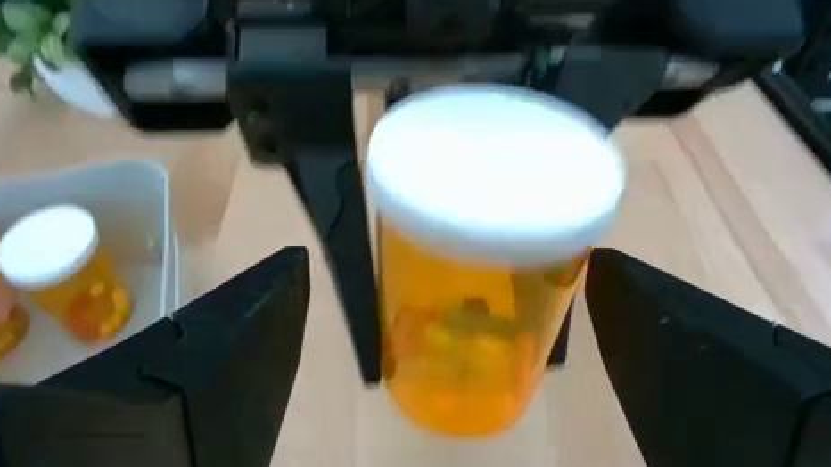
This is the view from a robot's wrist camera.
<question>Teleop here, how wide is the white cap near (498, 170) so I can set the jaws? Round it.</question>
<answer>4 cm</answer>
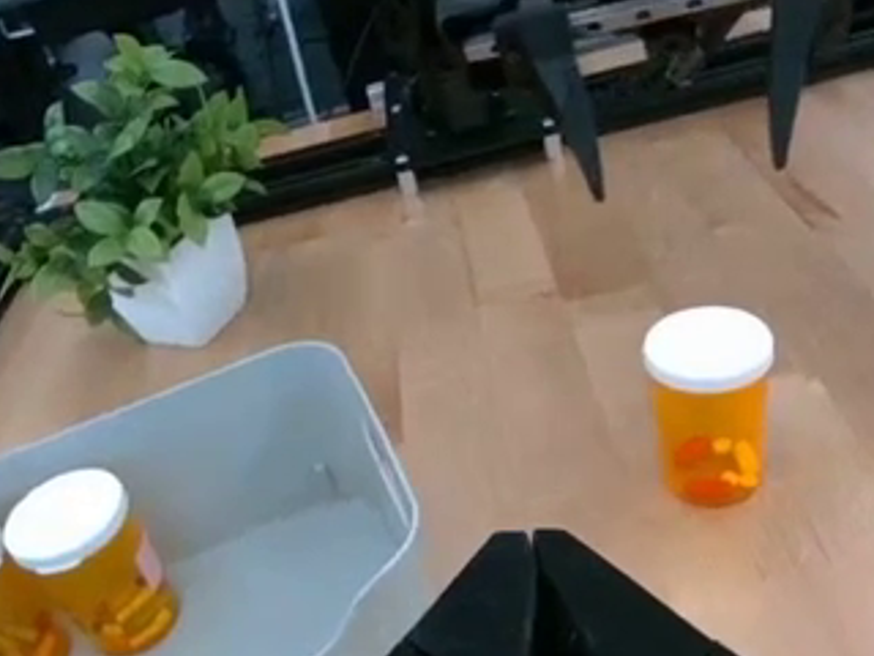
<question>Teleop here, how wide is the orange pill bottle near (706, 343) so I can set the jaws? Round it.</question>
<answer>4 cm</answer>
